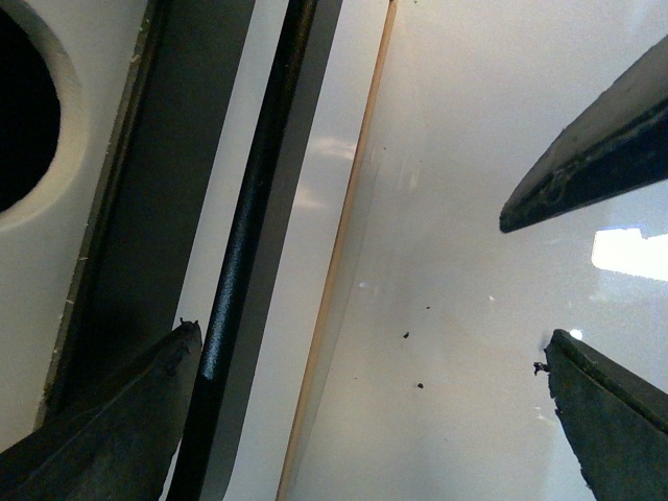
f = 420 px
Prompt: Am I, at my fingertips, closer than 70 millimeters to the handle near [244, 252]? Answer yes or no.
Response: yes

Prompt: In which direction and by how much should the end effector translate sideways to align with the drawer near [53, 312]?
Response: left 67 millimeters

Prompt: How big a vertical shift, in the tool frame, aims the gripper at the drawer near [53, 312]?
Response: up 17 millimeters

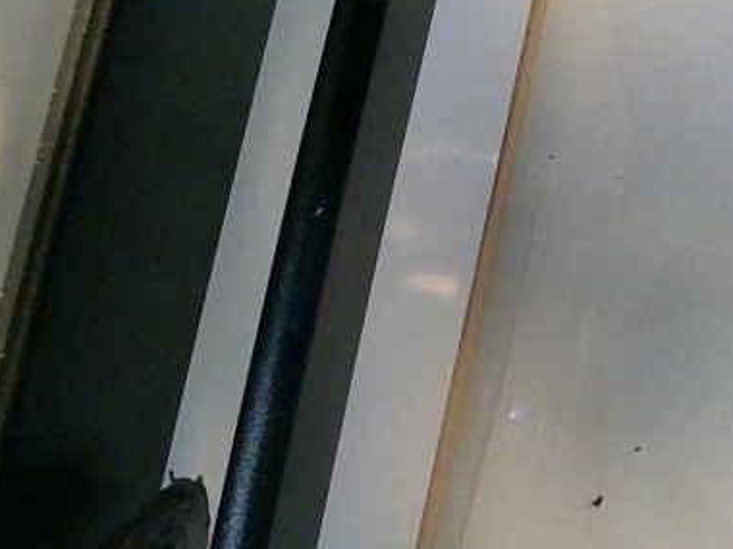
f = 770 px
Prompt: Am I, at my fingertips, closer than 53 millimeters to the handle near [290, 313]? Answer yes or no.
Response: yes

